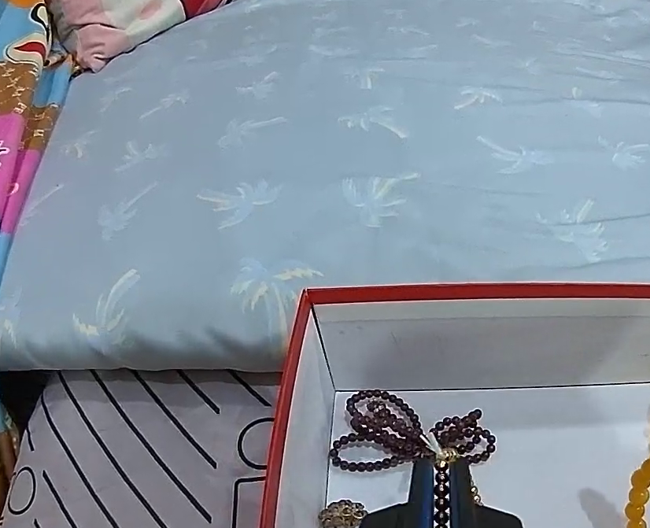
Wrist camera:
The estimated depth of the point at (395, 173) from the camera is 27.6 cm.
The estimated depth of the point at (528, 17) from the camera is 55.2 cm.
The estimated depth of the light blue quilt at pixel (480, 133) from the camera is 30.5 cm.
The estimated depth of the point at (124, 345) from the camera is 21.6 cm.
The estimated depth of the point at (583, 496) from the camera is 15.7 cm.
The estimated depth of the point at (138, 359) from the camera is 21.9 cm.
